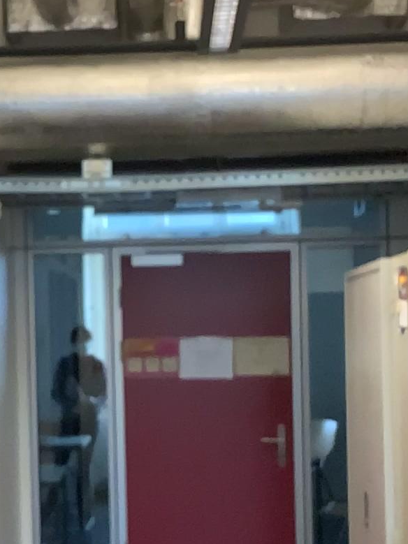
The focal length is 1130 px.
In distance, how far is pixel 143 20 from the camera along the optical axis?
5052 mm

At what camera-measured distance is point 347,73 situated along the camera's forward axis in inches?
195

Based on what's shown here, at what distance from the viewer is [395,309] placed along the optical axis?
3741 mm

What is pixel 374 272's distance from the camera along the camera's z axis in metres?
4.06

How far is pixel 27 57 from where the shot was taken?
4.97m
